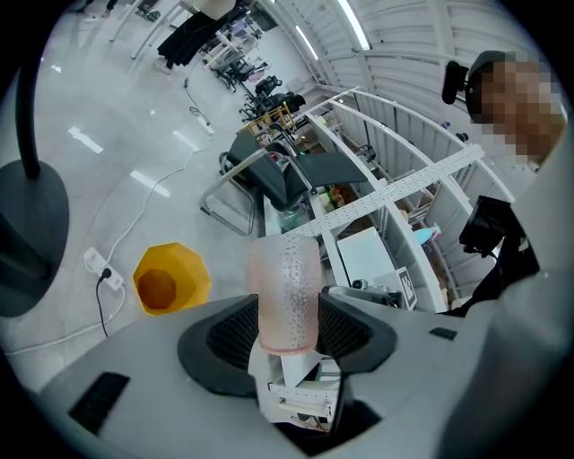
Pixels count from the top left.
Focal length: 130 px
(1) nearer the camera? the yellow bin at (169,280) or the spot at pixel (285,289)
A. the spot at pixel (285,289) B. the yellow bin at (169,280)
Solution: A
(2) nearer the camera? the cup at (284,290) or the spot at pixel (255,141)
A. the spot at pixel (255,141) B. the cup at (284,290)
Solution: B
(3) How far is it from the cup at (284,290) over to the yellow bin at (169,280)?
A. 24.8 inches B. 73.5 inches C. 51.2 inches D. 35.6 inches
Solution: A
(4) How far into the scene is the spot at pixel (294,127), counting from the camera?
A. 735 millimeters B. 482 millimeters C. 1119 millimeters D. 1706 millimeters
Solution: D
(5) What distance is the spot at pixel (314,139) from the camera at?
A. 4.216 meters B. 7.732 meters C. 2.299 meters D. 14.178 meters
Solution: C
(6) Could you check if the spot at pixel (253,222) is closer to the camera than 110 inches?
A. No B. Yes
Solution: B
